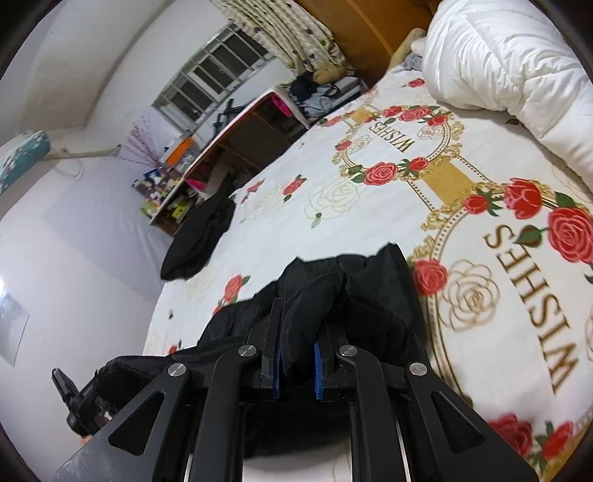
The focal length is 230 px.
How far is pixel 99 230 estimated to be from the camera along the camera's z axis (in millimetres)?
1285

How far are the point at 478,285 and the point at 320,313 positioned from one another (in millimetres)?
286

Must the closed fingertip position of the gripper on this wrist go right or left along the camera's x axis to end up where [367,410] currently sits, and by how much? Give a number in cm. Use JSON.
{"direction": "right", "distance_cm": 1.9}

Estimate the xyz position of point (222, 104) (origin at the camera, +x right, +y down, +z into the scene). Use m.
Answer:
(-0.610, -1.218, 1.570)

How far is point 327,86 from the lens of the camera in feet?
4.092

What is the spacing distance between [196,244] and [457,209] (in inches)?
34.88

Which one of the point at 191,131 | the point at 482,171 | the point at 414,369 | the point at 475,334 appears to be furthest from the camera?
the point at 191,131

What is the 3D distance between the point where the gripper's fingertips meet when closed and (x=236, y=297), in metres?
0.525

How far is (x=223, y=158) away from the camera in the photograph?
1.771m

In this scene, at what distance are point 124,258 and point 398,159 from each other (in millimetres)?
1845

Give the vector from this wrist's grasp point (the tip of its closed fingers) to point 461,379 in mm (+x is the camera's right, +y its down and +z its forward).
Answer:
(202, 122, 59)

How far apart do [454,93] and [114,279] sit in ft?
6.612

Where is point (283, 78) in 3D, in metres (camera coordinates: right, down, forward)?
(-0.094, -1.355, 1.444)

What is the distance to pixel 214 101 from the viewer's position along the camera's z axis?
1574mm

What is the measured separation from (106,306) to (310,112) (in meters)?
1.914

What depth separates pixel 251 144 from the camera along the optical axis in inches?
63.04

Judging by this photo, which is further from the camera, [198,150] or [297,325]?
[198,150]

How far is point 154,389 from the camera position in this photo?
0.052 m

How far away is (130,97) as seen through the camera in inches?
52.08

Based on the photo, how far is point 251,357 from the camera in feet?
0.238

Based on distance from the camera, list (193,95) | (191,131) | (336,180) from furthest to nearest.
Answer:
1. (191,131)
2. (193,95)
3. (336,180)

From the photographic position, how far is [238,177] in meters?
1.758

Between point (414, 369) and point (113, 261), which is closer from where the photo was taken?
point (414, 369)

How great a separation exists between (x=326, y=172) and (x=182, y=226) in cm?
78.7

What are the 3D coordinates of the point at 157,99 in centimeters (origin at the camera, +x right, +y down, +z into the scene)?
(-122.5, -133.4, 142.2)

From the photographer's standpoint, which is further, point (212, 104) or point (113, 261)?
point (212, 104)

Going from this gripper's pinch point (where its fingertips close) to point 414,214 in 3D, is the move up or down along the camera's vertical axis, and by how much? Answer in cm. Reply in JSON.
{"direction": "up", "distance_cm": 10.3}
